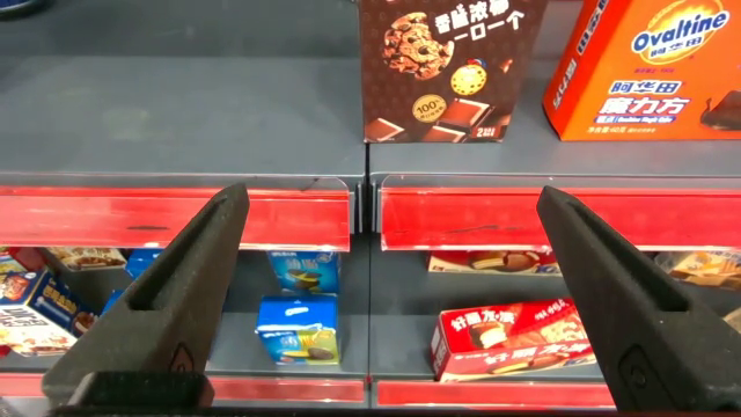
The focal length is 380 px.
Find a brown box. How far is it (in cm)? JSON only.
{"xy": [446, 48], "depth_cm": 19.3}
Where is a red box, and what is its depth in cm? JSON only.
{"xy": [518, 337], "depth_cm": 44.8}
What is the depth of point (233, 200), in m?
0.110
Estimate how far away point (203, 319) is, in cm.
8.9
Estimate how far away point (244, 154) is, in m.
0.238
